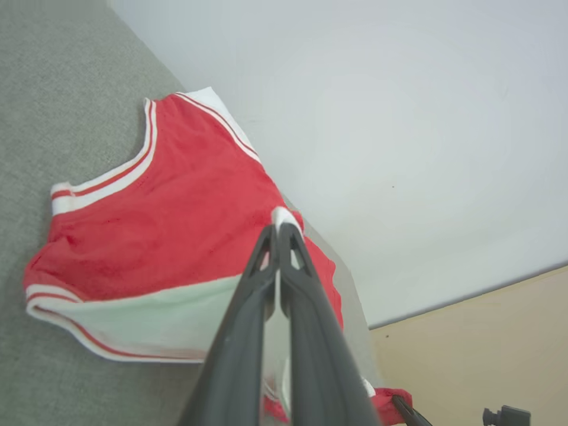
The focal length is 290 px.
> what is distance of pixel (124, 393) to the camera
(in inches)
It's roughly 6.8 inches from the lens.
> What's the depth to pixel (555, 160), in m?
Pixel (555, 160) sits about 0.734 meters away.
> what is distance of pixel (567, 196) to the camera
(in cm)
I'd estimate 82.2 centimeters.
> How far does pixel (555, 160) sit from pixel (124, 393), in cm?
Straight line: 100.3 centimeters.
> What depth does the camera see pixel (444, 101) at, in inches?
Depth: 24.2 inches.
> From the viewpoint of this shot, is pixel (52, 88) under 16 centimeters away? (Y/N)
N
